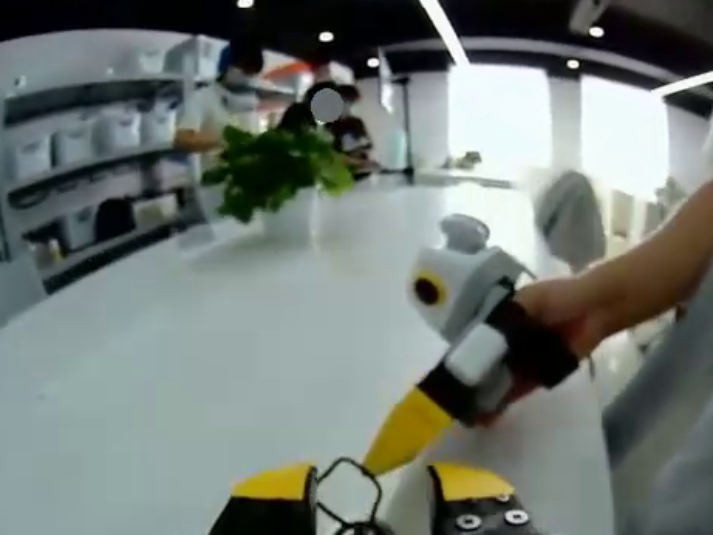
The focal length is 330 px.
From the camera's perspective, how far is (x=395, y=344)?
1.132 ft

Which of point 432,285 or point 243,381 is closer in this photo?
point 432,285

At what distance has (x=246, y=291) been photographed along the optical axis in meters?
0.517

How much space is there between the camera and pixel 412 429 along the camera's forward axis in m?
0.147

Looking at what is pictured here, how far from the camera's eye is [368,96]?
478.8 cm

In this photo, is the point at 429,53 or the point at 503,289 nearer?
the point at 503,289

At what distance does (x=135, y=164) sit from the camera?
220.3cm

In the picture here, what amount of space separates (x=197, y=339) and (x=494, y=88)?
537.7 centimetres

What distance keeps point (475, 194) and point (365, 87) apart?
4143 mm

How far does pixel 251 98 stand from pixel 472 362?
1654 mm

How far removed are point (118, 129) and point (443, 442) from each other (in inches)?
90.63

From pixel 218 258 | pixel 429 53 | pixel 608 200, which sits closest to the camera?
pixel 218 258

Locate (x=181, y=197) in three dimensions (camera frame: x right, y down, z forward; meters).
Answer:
(-1.493, -0.647, 2.510)

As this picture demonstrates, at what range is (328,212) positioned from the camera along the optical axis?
1143 mm

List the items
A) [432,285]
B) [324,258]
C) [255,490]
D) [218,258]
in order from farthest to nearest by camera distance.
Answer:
[218,258] → [324,258] → [432,285] → [255,490]

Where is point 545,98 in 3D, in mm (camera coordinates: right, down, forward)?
(2792, -2690, 3923)

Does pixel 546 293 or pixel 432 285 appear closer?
pixel 546 293

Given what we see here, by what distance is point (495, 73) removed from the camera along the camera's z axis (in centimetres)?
415.6

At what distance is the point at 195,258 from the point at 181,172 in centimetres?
241.6

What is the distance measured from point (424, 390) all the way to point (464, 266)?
0.312ft

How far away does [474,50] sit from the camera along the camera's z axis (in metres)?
4.153

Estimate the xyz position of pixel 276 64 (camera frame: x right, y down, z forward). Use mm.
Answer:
(-977, -2527, 3395)

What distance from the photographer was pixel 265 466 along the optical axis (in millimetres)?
199
